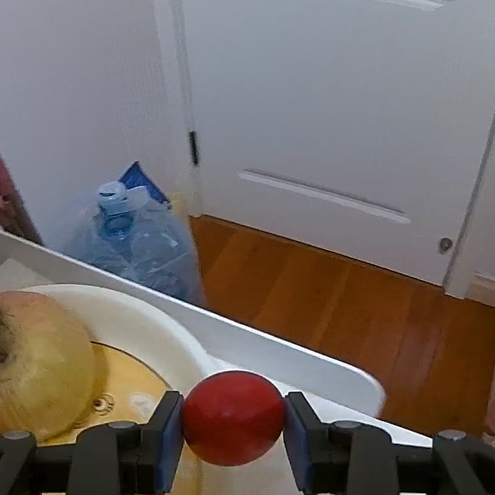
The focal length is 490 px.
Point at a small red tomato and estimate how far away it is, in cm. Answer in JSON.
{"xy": [232, 415], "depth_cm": 12.8}
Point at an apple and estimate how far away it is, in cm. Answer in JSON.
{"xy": [21, 354], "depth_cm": 19.5}
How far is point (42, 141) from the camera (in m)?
0.903
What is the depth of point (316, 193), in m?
1.256
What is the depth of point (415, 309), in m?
1.227
